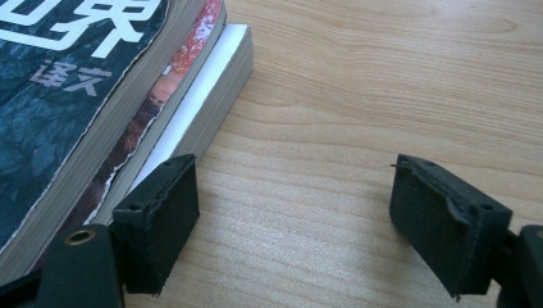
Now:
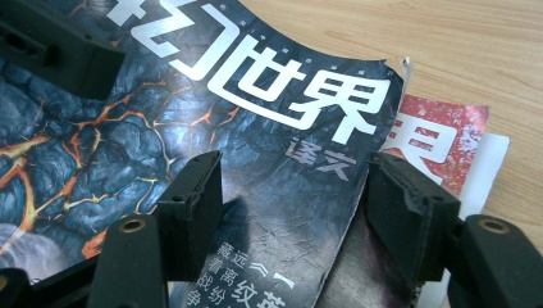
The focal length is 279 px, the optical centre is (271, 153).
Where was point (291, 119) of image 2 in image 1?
[49, 41]
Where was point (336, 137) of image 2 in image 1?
[96, 53]
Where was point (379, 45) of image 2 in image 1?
out of view
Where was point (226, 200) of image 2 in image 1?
out of view
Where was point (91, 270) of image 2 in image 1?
on the gripper
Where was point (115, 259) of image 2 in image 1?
on the gripper
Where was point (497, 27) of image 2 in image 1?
out of view
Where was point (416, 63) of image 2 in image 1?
out of view
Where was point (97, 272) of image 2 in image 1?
on the gripper
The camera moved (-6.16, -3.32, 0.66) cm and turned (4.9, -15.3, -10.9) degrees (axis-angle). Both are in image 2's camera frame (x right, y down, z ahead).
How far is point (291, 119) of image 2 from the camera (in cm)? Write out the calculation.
Same point in image 1: (49, 41)
Lens distortion: small
With the camera's turn undone = (49, 41) rotated by (-4.9, 15.3, 10.9) degrees = (173, 55)
Parallax in x = 173 − 291 = -118 px
Pixels from centre = 173 − 271 = -98 px
Depth = (focal length × move right − pixels from centre × move ahead) / parallax = (279 × (-6.16) − (-98) × 0.66) / (-118) = (-1718.64 − (-64.68)) / (-118) = -1653.96 / (-118) = 14.0 cm
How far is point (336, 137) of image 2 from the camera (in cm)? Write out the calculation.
Same point in image 1: (96, 53)
Lens distortion: small
With the camera's turn undone = (96, 53) rotated by (-4.9, 15.3, 10.9) degrees = (206, 68)
Parallax in x = 206 − 336 = -130 px
Pixels from centre = 206 − 271 = -65 px
Depth = (focal length × move right − pixels from centre × move ahead) / parallax = (279 × (-6.16) − (-65) × 0.66) / (-130) = (-1718.64 − (-42.9)) / (-130) = -1675.74 / (-130) = 12.9 cm
